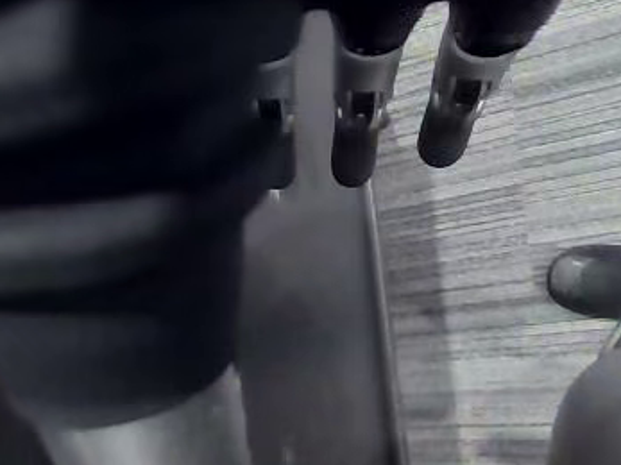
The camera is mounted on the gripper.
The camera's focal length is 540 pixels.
closer to camera: the spot at pixel (568,278) or the spot at pixel (204,13)?
The spot at pixel (204,13)
Does the camera see the spot at pixel (11,70) from a shorter distance than the spot at pixel (516,140)? Return a boolean.
True
in the picture how much farther away the spot at pixel (421,346) is than the spot at pixel (45,97)
21.8 in
Camera distance of the spot at pixel (13,424)?
3.4 in
Give the 3D distance separating the spot at pixel (204,13) and the spot at pixel (11,70).
0.7 in
Any idea how far the spot at pixel (13,424) is from the spot at pixel (568,278)?
21.7 in
